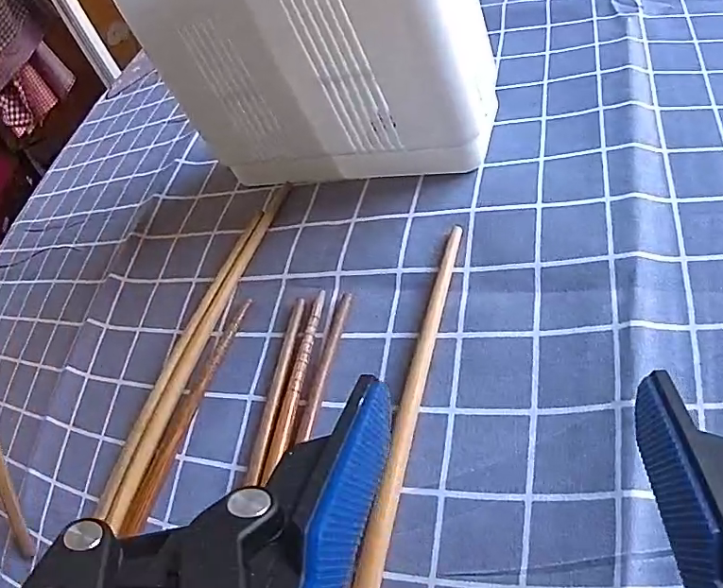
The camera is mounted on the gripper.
The camera depth at the white slotted utensil holder @ (313,33) is 19.3 cm.
Measured from the camera, pixel (379,370) is 20.1 cm away.
The range from the camera to pixel (378,10) is 17.8 cm.
The long chopstick @ (407,421) is at a depth of 18.1 cm.
From the viewpoint of this photo, the blue-grey checked cloth @ (700,194) is 18.6 cm away.
Pixel (490,230) sits 21.4 cm from the camera.
The depth of pixel (577,307) is 18.1 cm.
The range from the camera to pixel (395,475) is 17.3 cm.
